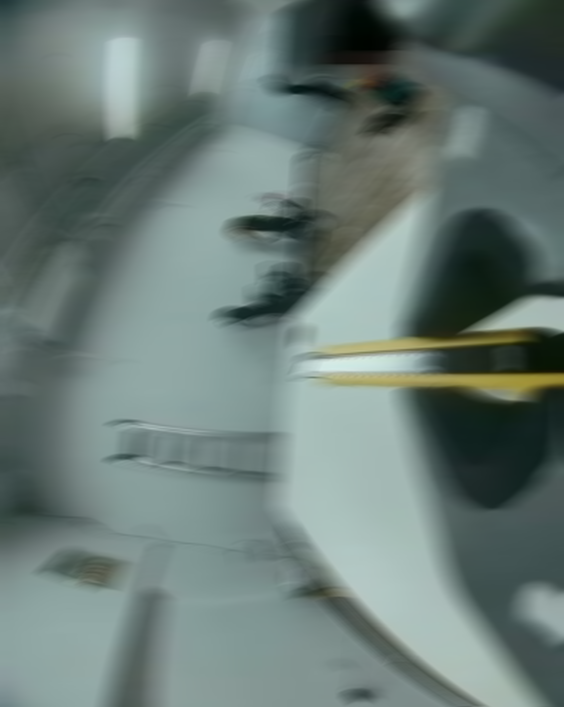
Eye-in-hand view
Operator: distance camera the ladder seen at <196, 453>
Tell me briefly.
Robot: Maybe 191 centimetres.
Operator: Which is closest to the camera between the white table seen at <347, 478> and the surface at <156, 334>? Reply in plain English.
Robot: The white table seen at <347, 478>, by the look of it.
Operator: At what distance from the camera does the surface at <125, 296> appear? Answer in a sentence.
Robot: The depth is 222 centimetres.
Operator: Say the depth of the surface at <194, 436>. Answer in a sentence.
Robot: It's about 196 centimetres away.
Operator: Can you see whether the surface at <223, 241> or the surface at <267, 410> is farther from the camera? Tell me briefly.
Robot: The surface at <223, 241>.
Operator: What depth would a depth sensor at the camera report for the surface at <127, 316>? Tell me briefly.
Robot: Close to 217 centimetres.
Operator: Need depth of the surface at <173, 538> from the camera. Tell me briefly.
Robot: Close to 151 centimetres.
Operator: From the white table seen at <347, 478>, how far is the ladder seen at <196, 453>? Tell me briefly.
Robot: Around 203 centimetres.
